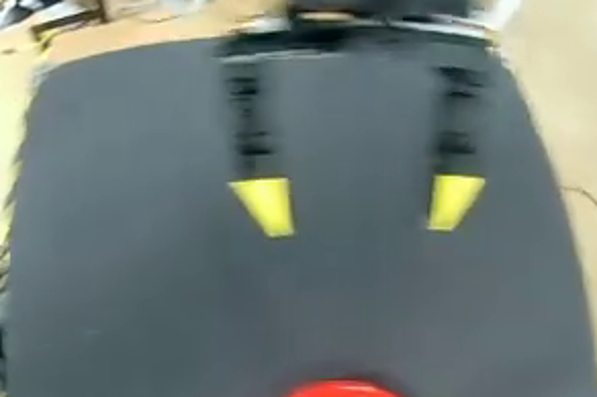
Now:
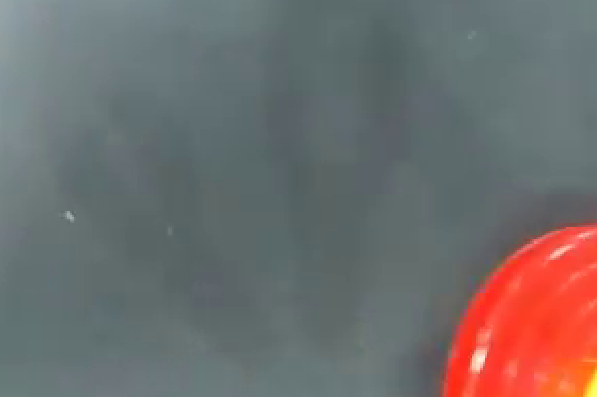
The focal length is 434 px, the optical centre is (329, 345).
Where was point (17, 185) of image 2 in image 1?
[46, 304]
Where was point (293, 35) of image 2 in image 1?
[206, 258]
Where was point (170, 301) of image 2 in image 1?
[127, 393]
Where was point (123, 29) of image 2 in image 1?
[116, 223]
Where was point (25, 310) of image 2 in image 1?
[44, 379]
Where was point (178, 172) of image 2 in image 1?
[139, 327]
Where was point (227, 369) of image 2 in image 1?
out of view
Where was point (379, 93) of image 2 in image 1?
[243, 301]
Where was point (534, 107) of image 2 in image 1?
[328, 312]
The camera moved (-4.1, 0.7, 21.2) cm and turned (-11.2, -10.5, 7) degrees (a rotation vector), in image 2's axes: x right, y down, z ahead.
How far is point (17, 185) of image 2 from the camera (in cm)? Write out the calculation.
Same point in image 1: (46, 304)
Lens distortion: too large to triangulate
Depth by eye ≈ 19.0 cm
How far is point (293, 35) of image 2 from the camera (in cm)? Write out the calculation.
Same point in image 1: (206, 258)
Lens distortion: too large to triangulate
Depth by eye ≈ 17.9 cm
